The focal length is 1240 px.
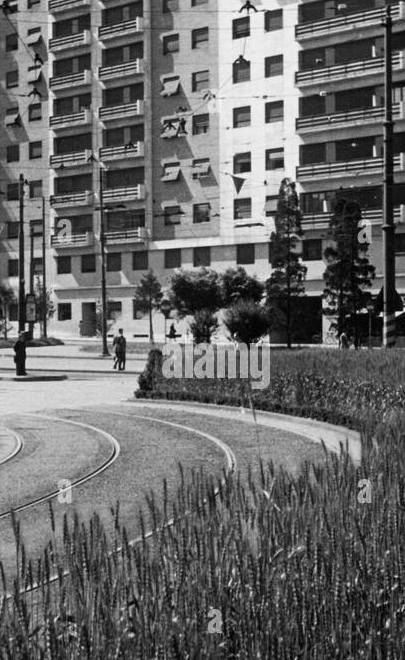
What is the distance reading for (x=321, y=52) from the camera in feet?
223

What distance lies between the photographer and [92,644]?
3.67 metres

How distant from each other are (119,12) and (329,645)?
80.0 metres

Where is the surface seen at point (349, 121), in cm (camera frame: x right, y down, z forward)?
(771, -1089, 6587)

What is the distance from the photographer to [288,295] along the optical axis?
206ft

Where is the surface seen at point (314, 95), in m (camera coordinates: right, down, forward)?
(6.09, -12.70, 68.39)

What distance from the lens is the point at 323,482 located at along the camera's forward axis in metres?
7.38

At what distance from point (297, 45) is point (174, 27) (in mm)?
10550

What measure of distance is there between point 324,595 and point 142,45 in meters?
76.9

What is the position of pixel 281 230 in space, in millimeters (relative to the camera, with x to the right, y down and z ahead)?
(4028, -5050, 63755)

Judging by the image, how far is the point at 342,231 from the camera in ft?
196

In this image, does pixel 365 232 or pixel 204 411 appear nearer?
pixel 204 411

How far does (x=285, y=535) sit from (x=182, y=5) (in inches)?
2903

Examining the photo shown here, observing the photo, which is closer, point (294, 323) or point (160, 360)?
point (160, 360)

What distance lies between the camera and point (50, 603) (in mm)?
4058

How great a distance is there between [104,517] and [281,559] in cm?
823

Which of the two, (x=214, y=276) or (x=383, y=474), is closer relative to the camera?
(x=383, y=474)

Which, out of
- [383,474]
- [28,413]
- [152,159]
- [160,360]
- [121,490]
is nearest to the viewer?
[383,474]

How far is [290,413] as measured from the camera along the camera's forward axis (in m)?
26.1

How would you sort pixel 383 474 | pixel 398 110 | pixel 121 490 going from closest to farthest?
pixel 383 474
pixel 121 490
pixel 398 110

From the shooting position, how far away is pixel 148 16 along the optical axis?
7798 cm

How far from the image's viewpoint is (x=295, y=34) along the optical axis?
224ft

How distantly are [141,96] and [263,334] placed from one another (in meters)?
34.7
